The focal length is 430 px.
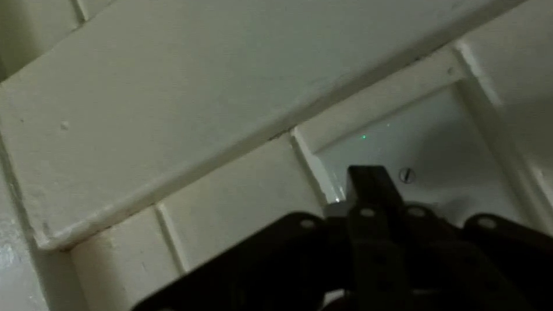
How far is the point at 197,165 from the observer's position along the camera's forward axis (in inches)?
8.01

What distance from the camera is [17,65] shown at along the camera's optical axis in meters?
0.259

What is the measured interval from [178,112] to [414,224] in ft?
0.418

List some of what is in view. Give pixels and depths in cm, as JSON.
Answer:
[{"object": "thick wooden rail", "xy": [237, 70], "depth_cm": 19.6}, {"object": "pale wall plate", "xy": [452, 152], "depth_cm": 17.8}]

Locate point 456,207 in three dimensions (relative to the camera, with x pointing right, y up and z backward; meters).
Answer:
(0.075, -0.022, -0.176)

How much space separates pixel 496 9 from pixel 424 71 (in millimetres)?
37

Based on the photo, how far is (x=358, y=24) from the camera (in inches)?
7.04

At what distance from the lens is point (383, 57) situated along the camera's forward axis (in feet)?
0.577

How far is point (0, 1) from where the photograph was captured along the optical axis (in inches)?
10.46

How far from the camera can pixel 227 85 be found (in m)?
0.197

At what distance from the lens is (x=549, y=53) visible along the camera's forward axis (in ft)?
0.562

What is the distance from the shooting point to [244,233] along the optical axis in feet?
0.692

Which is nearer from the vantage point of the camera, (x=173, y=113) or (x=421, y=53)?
(x=421, y=53)

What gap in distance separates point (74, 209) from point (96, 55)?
0.263ft

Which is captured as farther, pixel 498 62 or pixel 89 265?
pixel 89 265

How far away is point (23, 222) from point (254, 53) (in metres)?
0.153

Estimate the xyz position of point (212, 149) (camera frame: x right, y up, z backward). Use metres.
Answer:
(-0.030, 0.003, -0.200)

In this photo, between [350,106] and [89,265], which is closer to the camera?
[350,106]
